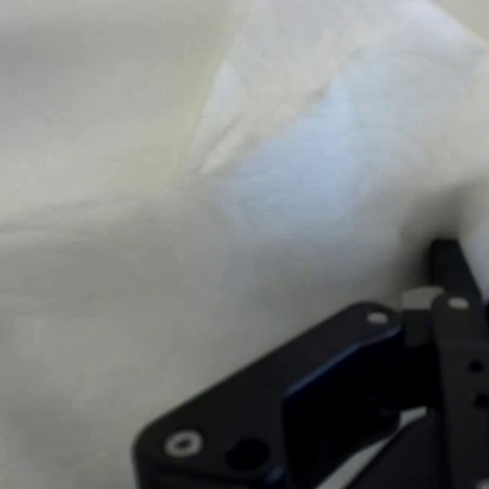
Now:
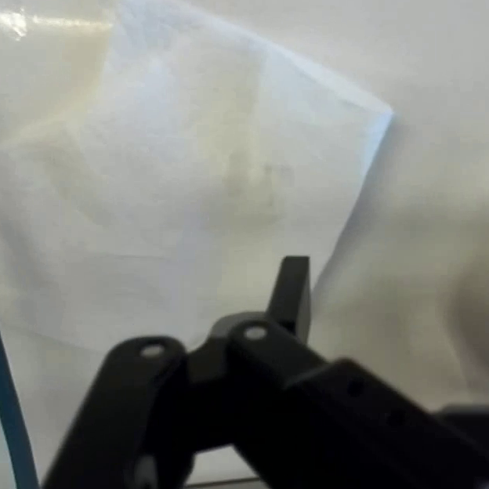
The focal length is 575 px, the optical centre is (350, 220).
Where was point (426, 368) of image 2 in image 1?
out of view
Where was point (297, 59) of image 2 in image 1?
out of view
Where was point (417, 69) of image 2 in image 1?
out of view
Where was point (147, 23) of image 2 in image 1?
out of view
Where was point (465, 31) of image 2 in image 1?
out of view
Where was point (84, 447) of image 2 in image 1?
on the gripper
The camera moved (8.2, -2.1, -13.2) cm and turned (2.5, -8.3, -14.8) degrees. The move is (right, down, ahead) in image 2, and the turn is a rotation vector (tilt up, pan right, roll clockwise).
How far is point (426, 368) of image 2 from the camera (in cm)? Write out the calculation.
Same point in image 1: out of view, so can't triangulate
Depth by eye ≈ 31.9 cm
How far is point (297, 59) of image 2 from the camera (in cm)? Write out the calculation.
Same point in image 1: out of view, so can't triangulate
Depth by eye ≈ 24.3 cm
